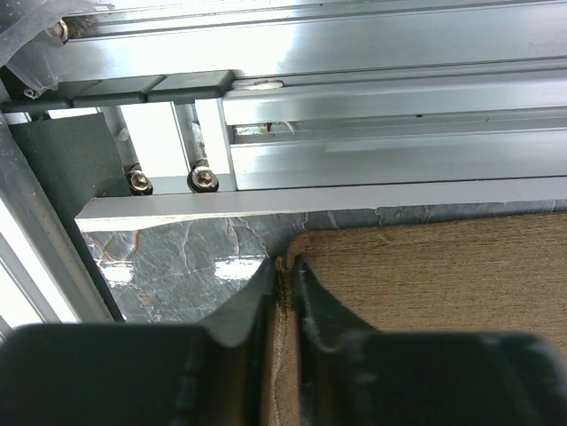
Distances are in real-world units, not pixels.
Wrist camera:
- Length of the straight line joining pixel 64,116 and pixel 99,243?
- Around 5.3 centimetres.
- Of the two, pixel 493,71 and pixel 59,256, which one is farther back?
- Pixel 59,256.
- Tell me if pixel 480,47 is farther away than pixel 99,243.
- No.
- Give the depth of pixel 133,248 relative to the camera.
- Around 15.0 centimetres.
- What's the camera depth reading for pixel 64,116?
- Around 13.5 centimetres.
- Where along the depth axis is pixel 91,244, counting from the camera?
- Around 15.0 centimetres.
